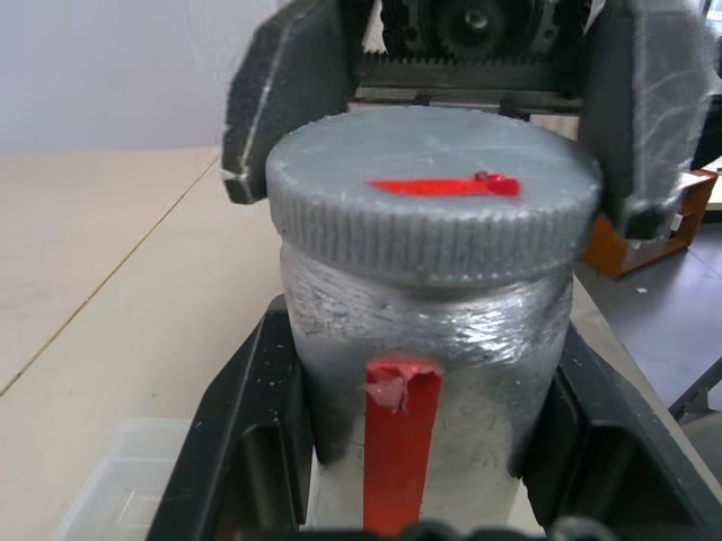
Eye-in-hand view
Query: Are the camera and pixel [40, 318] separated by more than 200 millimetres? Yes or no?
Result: Yes
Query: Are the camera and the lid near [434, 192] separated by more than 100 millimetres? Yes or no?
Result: No
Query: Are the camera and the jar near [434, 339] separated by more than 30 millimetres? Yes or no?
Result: Yes
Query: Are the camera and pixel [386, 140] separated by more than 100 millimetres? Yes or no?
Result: No
